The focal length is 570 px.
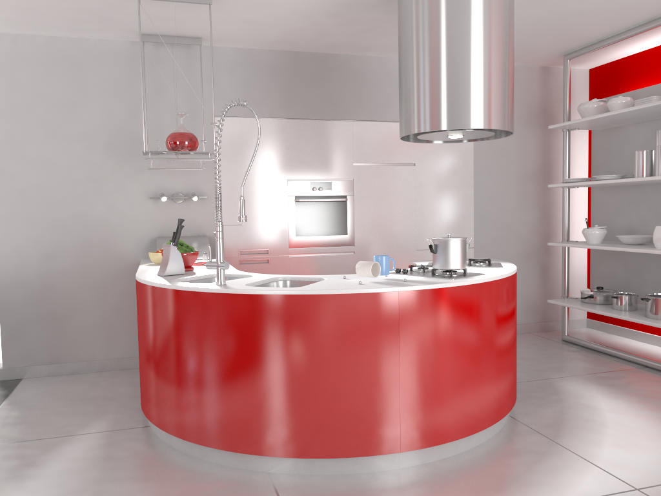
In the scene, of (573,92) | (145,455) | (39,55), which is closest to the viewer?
(145,455)

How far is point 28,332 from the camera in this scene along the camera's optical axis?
4400 mm

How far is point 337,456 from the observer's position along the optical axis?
2.65 m

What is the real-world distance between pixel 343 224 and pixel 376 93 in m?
1.20

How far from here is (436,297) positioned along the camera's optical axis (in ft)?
8.93

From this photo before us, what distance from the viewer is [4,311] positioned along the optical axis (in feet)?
14.3

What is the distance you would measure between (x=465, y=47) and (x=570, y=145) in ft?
10.6

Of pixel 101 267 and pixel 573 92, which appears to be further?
pixel 573 92

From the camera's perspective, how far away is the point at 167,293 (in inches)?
115

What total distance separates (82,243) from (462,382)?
10.3ft

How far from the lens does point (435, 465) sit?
2762mm

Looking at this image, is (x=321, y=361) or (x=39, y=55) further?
(x=39, y=55)

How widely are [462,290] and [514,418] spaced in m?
1.06

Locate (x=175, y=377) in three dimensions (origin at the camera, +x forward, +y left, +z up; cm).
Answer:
(291, 79, -66)

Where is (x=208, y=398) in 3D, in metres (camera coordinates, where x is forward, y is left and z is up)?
(2.78, 0.59, -0.73)

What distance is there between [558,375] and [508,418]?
3.46 ft

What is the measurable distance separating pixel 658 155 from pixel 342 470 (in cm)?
313

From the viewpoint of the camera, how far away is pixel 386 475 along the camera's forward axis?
2.67m

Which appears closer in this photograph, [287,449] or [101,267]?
[287,449]

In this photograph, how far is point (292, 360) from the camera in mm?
2630

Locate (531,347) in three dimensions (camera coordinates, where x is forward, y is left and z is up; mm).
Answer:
(5055, -1776, -881)

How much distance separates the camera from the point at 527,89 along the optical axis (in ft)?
18.1

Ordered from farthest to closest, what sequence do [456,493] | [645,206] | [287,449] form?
[645,206]
[287,449]
[456,493]
